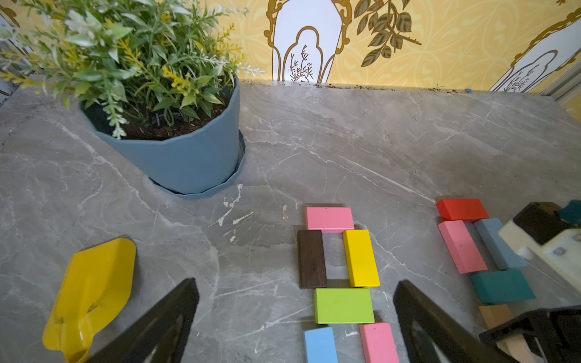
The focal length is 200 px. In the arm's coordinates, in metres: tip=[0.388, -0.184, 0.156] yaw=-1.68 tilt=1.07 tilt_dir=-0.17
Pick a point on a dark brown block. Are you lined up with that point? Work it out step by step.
Dark brown block: pixel (309, 238)
Where the gripper would land if lowered straight down: (276, 308)
Offset right in the image ≈ 0.036 m
Offset up in the image ≈ 0.066 m
Image right, in the arm's axes = (cos(yaw), sin(yaw)) = (cos(-1.68), sin(-1.68)) = (-0.109, -0.994)
Image up, in the arm's axes = (-sin(yaw), cos(yaw)) = (0.994, -0.109)
Move = offset right × image right + offset up × image up = 0.036 × (-0.109, -0.994) + 0.066 × (0.994, -0.109) = (0.062, -0.043) m
New position = tip + move = (0.388, -0.184) + (0.062, -0.043) = (0.450, -0.227) m
Distance to move = √(0.062² + (-0.043)²) = 0.075 m
Lined up (within 0.02 m)? 0.075 ≥ 0.02, so no
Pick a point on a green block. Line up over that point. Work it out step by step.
Green block: pixel (342, 305)
Where the gripper would land if lowered straight down: (276, 308)
Offset right in the image ≈ 0.068 m
Offset up in the image ≈ 0.001 m
Image right, in the arm's axes = (cos(yaw), sin(yaw)) = (cos(-1.68), sin(-1.68)) = (-0.109, -0.994)
Image up, in the arm's axes = (-sin(yaw), cos(yaw)) = (0.994, -0.109)
Move = offset right × image right + offset up × image up = 0.068 × (-0.109, -0.994) + 0.001 × (0.994, -0.109) = (-0.006, -0.068) m
New position = tip + move = (0.388, -0.184) + (-0.006, -0.068) = (0.382, -0.252) m
Distance to move = √((-0.006)² + (-0.068)²) = 0.068 m
Already lined up (within 0.02 m)? 0.068 ≥ 0.02, so no
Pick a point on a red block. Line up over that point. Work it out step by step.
Red block: pixel (457, 209)
Where the gripper would land if lowered straight down: (276, 308)
Offset right in the image ≈ 0.249 m
Offset up in the image ≈ 0.111 m
Image right, in the arm's axes = (cos(yaw), sin(yaw)) = (cos(-1.68), sin(-1.68)) = (-0.109, -0.994)
Image up, in the arm's axes = (-sin(yaw), cos(yaw)) = (0.994, -0.109)
Move = offset right × image right + offset up × image up = 0.249 × (-0.109, -0.994) + 0.111 × (0.994, -0.109) = (0.083, -0.260) m
New position = tip + move = (0.388, -0.184) + (0.083, -0.260) = (0.471, -0.444) m
Distance to move = √(0.083² + (-0.260)²) = 0.273 m
Already lined up (within 0.02 m)? 0.273 ≥ 0.02, so no
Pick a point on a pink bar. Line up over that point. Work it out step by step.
Pink bar: pixel (467, 257)
Where the gripper would land if lowered straight down: (276, 308)
Offset right in the image ≈ 0.236 m
Offset up in the image ≈ 0.050 m
Image right, in the arm's axes = (cos(yaw), sin(yaw)) = (cos(-1.68), sin(-1.68)) = (-0.109, -0.994)
Image up, in the arm's axes = (-sin(yaw), cos(yaw)) = (0.994, -0.109)
Move = offset right × image right + offset up × image up = 0.236 × (-0.109, -0.994) + 0.050 × (0.994, -0.109) = (0.024, -0.240) m
New position = tip + move = (0.388, -0.184) + (0.024, -0.240) = (0.412, -0.424) m
Distance to move = √(0.024² + (-0.240)²) = 0.241 m
Already lined up (within 0.02 m)? 0.241 ≥ 0.02, so no
